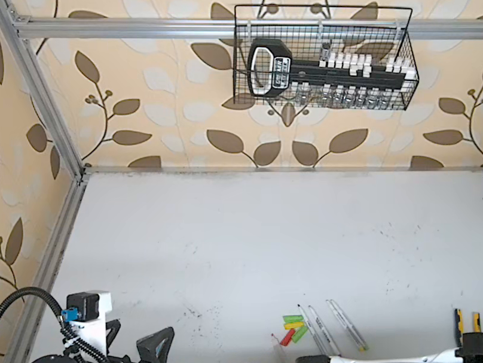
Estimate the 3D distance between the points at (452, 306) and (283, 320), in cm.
37.2
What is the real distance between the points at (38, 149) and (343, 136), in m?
0.79
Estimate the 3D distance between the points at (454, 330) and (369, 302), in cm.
18.2
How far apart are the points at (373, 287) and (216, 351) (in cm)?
37.8
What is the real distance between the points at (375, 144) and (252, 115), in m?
0.35
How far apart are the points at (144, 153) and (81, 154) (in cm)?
19.1
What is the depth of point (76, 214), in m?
1.17
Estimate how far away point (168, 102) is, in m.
1.11
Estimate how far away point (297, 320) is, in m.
0.94
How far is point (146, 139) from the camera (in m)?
1.21
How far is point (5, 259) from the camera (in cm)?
95.5
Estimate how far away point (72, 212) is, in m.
1.19
